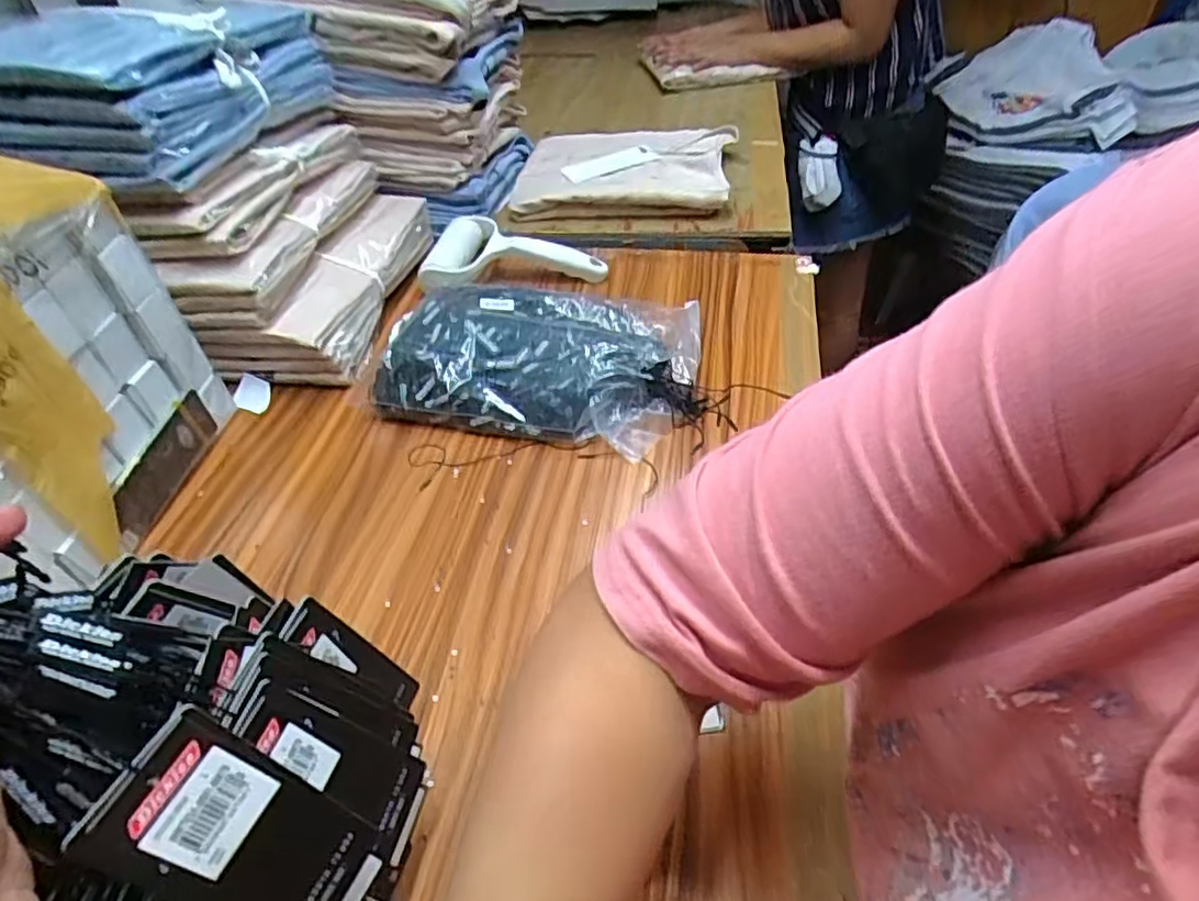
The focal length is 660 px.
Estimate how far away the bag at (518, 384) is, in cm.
58.8
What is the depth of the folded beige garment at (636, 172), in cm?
83.3
